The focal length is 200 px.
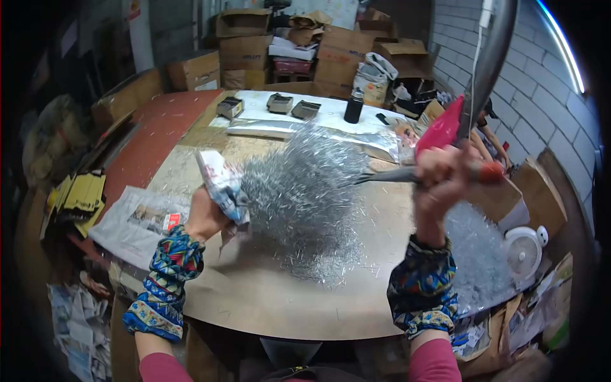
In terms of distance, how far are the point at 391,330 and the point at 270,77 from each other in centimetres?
254.9

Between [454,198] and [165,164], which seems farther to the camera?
[165,164]

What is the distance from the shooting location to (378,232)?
1.871ft

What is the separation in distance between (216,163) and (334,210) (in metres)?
0.385

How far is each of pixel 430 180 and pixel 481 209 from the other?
0.765 metres

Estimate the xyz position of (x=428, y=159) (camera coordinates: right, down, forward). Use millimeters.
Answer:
(148, -44, 201)

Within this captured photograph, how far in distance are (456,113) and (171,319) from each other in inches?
36.86

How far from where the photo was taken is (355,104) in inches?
34.38

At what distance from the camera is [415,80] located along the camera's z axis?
6.038 feet

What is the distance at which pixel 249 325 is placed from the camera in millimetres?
367

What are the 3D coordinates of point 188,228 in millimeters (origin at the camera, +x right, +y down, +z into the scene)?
(-199, 54, 284)

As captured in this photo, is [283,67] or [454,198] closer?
[454,198]

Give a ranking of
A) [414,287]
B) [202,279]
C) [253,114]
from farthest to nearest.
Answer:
[253,114] → [202,279] → [414,287]

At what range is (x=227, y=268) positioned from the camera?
1.463ft

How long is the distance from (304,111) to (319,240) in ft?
2.002

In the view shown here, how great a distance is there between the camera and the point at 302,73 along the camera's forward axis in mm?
1965

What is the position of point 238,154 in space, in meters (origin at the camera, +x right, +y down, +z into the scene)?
(-0.262, -0.162, 0.710)

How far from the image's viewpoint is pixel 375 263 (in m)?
0.506

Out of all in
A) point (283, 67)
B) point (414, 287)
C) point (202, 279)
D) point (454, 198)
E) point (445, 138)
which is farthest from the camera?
point (283, 67)

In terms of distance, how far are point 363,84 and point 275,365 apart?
2.152 m

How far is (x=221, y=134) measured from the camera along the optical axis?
2.500ft

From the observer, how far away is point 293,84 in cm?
165.9

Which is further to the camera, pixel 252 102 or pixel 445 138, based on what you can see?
pixel 252 102
